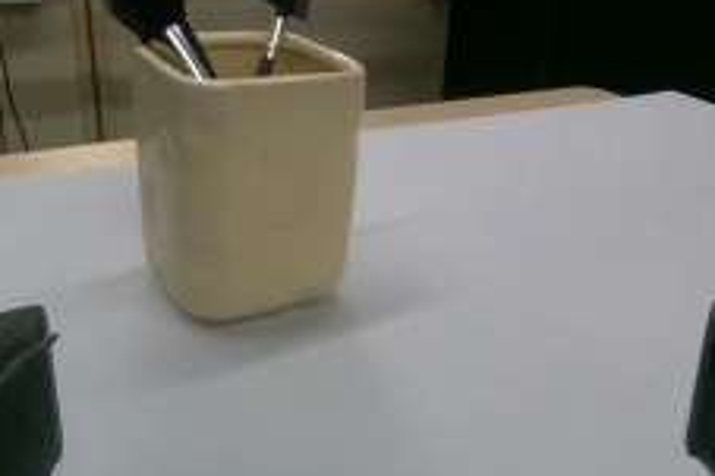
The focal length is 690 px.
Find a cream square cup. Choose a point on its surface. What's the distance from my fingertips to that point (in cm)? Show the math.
Where the fingertips would meet: at (364, 332), depth ~ 11.4 cm
Cream square cup: at (250, 178), depth ~ 26.6 cm
Forward = object depth - fingertip depth = 26.6 - 11.4 = 15.2 cm
Right of the fingertips ~ -3.1 cm
Down from the fingertips ~ -5.0 cm
Total distance = sqrt(forward**2 + right**2 + down**2) = sqrt(15.2**2 + (-3.1)**2 + (-5.0)**2) = 16.3 cm
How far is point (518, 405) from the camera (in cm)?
27.2
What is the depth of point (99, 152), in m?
0.530
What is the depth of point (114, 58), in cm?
148.8
